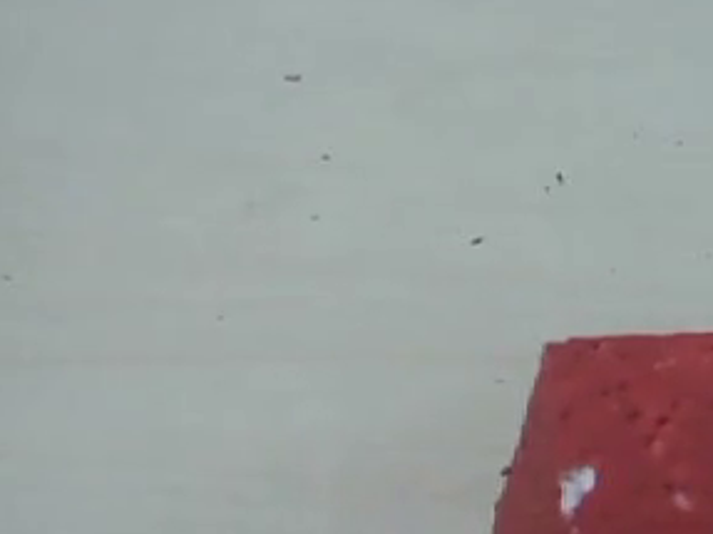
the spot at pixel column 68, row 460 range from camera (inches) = 7.0
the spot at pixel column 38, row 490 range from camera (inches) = 6.9
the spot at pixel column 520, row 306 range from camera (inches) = 7.9
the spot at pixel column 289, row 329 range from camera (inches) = 7.6
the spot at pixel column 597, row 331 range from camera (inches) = 7.8
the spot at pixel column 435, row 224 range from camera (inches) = 8.2
